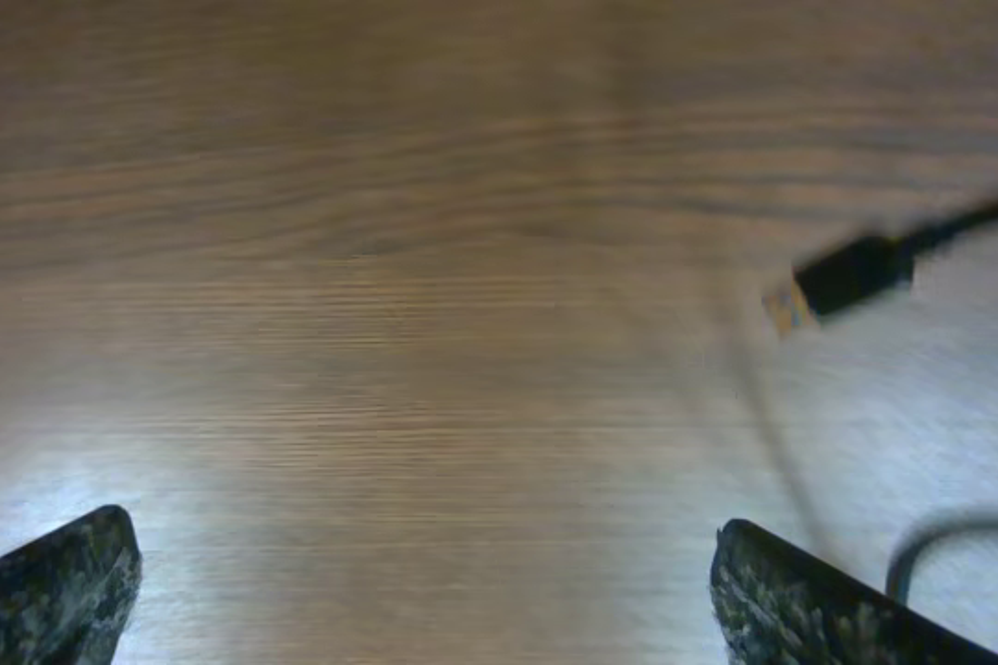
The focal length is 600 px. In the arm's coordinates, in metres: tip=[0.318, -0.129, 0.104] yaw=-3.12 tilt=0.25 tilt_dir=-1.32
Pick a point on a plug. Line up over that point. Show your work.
Plug: at (852, 278)
Where the gripper would land: (453, 361)
Offset right in the image ≈ 0.129 m
Offset up in the image ≈ 0.032 m
Image right, in the arm's axes = (cos(yaw), sin(yaw)) = (cos(-3.12), sin(-3.12)) = (-1.000, -0.022)
Image up, in the arm's axes = (-sin(yaw), cos(yaw)) = (0.022, -1.000)
Move = offset right · image right + offset up · image up = 0.129 · (-1.000, -0.022) + 0.032 · (0.022, -1.000) = (-0.128, -0.035) m
New position = tip + move = (0.318, -0.129) + (-0.128, -0.035) = (0.190, -0.164) m
Distance to move = √((-0.128)² + (-0.035)²) = 0.133 m
Lined up to begin with (within 0.02 m)? 0.133 ≥ 0.02, so no
